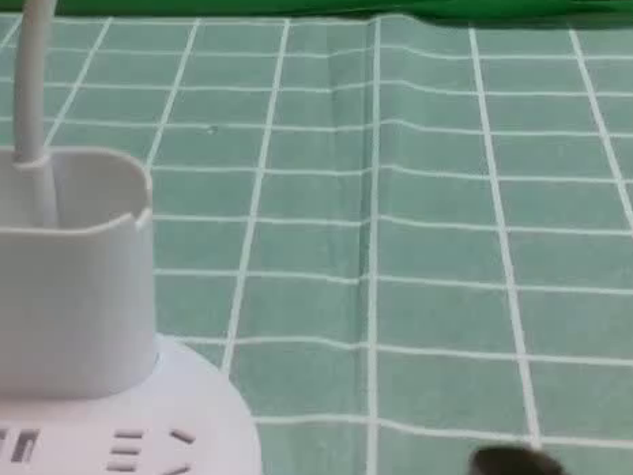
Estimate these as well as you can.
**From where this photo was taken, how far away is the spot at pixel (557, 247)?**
470 millimeters

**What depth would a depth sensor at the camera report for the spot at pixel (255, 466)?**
328 millimeters

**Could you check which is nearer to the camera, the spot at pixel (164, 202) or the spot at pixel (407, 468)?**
the spot at pixel (407, 468)

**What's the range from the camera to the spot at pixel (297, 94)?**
574 millimeters

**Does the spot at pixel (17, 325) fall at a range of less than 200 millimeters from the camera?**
no

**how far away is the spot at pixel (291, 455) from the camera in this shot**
371 millimeters

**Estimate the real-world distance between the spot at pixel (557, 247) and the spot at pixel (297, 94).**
159 millimeters

